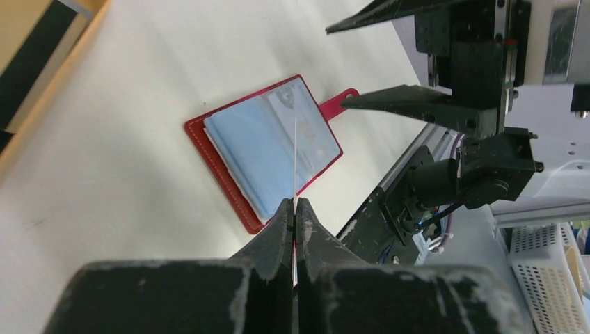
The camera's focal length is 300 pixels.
1. Tell me whether the spot at (562, 41) is closer to the camera than the spot at (28, 180). Return a boolean.
True
2. Tell me whether the spot at (248, 218) is closer to the camera than the spot at (308, 95). Return a boolean.
True
3. Tell me whether the spot at (120, 217) is closer to the camera than the spot at (302, 235). Return a boolean.
False
4. From the camera's point of view, is the spot at (42, 39) more than 40 cm away? Return a boolean.
False
